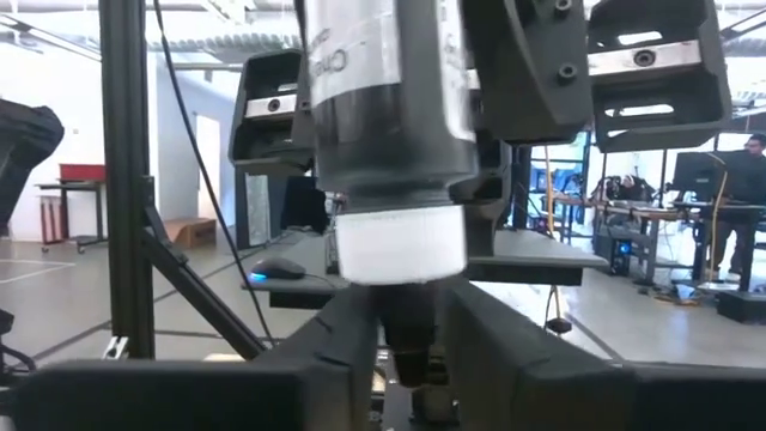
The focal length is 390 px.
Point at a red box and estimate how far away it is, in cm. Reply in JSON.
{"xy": [76, 172], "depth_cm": 490.7}
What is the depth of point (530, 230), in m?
1.25
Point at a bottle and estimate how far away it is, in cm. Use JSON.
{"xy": [384, 43], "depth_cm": 8.5}
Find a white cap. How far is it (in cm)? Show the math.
Position in the image: (400, 246)
Edge pixels: (338, 251), (464, 241)
Apparent size = sqrt((464 - 338)**2 + (251 - 241)**2) = 126 px
Physical size ~ 3.1 cm
Depth = focal length * physical size / apparent size = 390 * 3.1 / 126 = 9.6 cm
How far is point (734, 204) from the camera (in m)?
3.38
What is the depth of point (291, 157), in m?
0.17
